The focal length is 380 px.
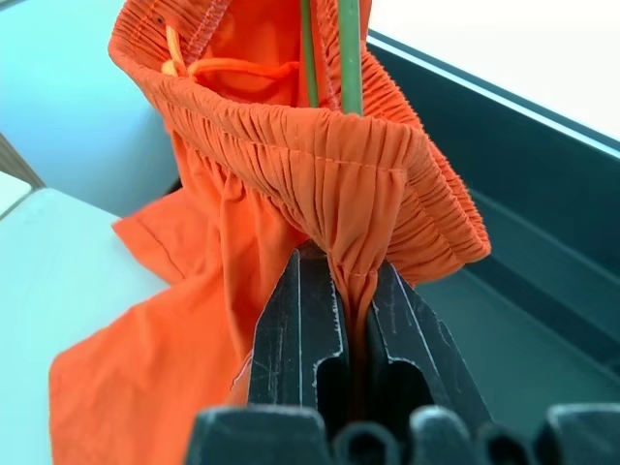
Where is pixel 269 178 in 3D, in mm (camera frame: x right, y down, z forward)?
(-7, -10, 71)

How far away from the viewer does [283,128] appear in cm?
6.4

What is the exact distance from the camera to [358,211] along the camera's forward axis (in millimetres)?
64

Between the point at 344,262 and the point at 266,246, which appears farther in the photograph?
the point at 266,246

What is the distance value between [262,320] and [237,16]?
0.403ft

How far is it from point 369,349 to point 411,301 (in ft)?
0.036

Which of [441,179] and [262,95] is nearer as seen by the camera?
[441,179]

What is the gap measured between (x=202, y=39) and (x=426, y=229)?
0.114 metres

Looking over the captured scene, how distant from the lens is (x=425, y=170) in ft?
0.225

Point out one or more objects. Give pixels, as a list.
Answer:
- wire hanger [349, 49]

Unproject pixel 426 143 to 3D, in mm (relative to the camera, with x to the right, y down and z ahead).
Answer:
(20, -15, 63)

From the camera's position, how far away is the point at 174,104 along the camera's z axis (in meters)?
0.090

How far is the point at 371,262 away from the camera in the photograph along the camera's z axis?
0.069m

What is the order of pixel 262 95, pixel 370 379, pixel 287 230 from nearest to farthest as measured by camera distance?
1. pixel 370 379
2. pixel 287 230
3. pixel 262 95

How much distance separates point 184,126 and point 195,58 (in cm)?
6.3

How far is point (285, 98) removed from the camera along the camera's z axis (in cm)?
13.9

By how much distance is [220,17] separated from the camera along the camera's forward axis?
0.465ft

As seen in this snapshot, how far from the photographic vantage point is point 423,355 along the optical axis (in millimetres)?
60
